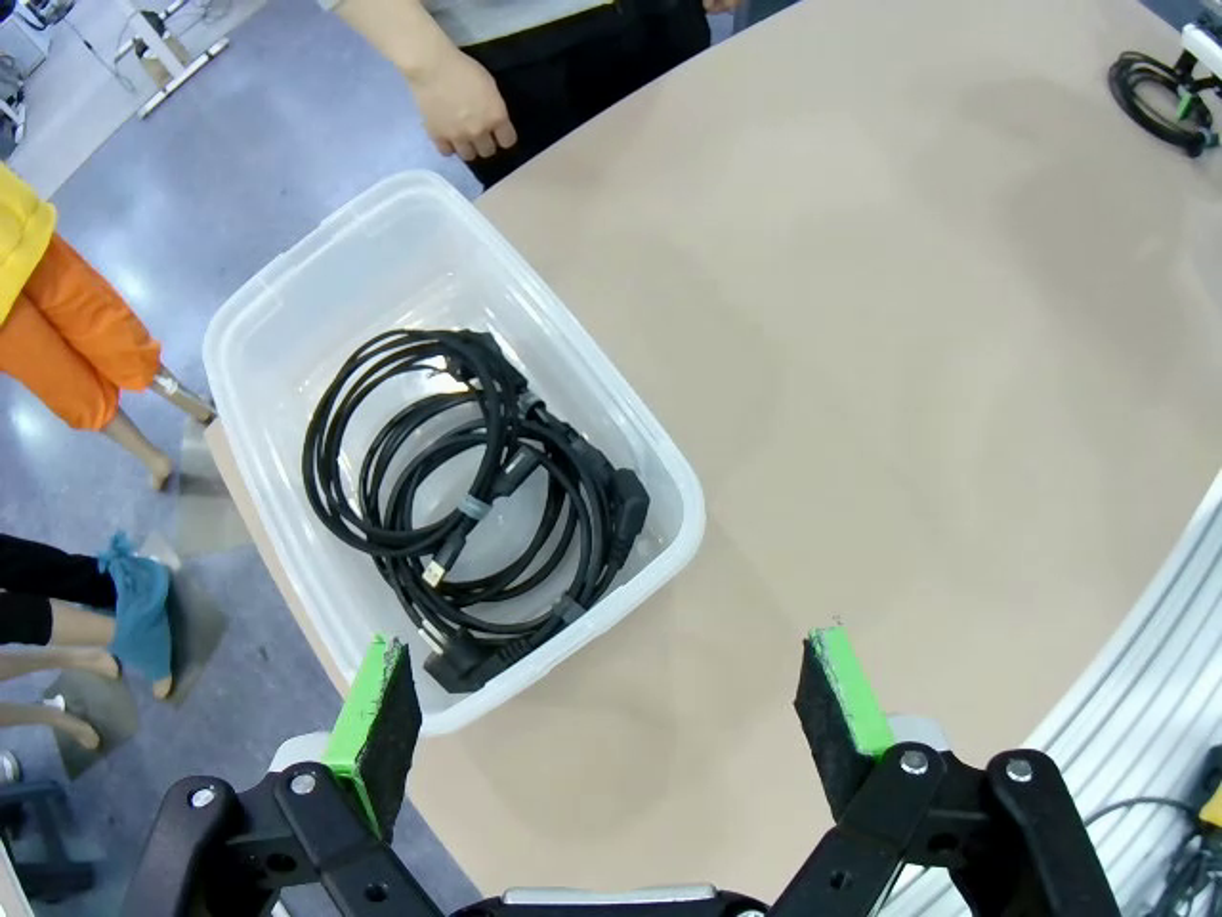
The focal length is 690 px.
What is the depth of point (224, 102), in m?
2.087
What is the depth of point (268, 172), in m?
1.886
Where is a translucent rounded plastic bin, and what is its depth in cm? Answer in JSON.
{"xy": [409, 256], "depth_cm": 49.0}
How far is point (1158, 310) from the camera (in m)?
0.444
